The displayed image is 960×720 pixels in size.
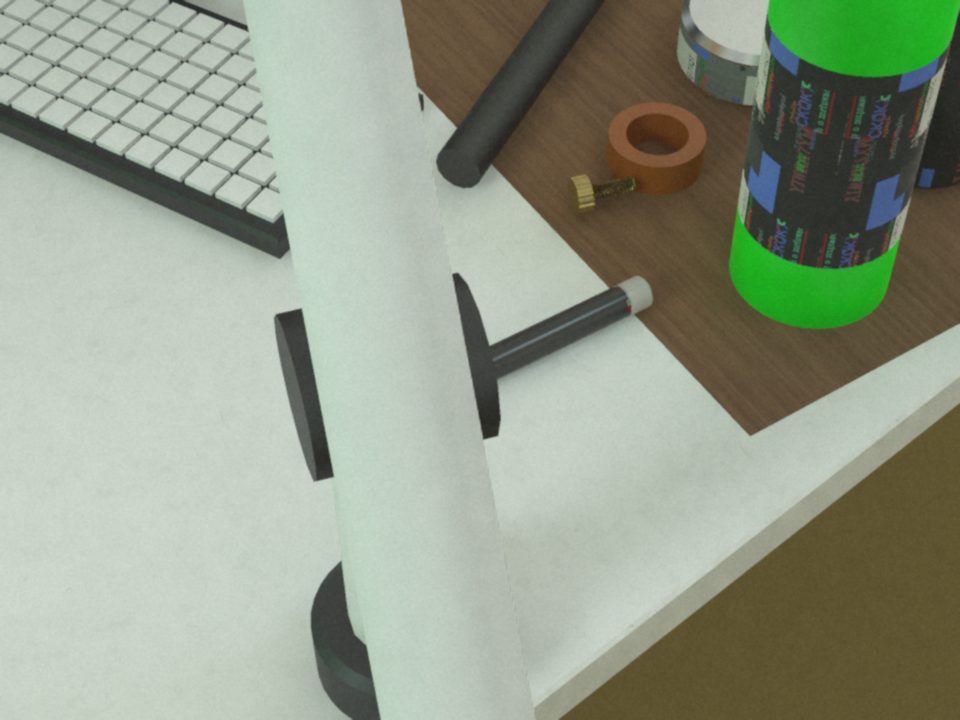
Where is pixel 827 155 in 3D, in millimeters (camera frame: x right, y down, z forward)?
(146, -86, 693)

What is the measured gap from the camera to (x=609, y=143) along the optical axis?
2.735 feet

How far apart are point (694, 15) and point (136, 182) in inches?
11.97

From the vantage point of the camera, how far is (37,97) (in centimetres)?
86.0

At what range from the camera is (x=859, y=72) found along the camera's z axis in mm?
658

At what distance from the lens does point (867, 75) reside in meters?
0.658

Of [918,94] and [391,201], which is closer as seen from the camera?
[391,201]

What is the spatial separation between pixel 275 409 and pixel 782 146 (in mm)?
252

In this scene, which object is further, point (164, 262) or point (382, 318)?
point (164, 262)

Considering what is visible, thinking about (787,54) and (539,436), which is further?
(539,436)

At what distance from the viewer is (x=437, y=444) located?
0.438m

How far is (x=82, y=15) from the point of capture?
0.906 m

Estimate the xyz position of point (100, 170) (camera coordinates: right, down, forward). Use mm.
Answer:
(-193, -96, 836)

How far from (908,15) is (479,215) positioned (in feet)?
0.844

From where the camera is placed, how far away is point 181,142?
2.744 feet

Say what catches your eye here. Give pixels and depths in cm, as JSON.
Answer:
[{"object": "marker", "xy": [570, 325], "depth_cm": 75.5}]

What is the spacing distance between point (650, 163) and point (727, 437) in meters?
0.162

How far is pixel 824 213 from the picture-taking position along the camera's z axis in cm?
71.7
